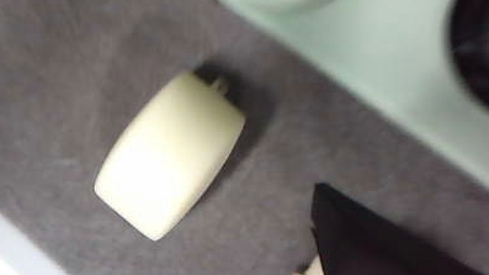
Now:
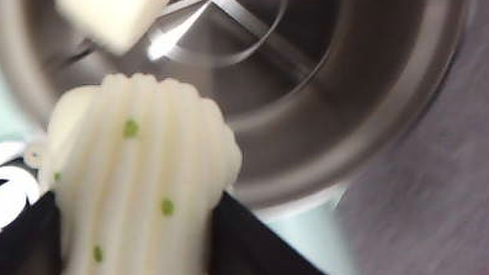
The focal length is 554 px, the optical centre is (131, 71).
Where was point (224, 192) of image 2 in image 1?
on the gripper
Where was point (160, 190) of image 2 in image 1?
out of view
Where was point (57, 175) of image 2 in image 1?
moved
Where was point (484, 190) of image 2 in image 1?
out of view
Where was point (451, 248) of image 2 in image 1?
out of view
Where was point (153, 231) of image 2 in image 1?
out of view
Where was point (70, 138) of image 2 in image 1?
out of view
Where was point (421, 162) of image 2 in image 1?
out of view
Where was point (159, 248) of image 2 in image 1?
out of view
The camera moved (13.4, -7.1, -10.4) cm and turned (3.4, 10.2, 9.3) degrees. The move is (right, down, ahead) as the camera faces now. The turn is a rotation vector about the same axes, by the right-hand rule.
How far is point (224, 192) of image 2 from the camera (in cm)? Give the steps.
In image 1: it moves with the camera, so can't triangulate
Estimated depth ~ 11.7 cm
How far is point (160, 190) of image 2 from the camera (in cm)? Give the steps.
In image 1: out of view, so can't triangulate
Estimated depth ~ 11.0 cm
